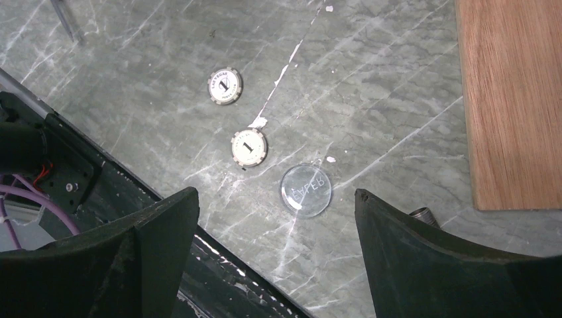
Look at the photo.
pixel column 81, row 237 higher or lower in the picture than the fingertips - Lower.
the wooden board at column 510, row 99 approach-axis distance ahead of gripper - 0.092 m.
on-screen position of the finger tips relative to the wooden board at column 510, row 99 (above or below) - Below.
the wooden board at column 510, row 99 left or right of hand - Right.
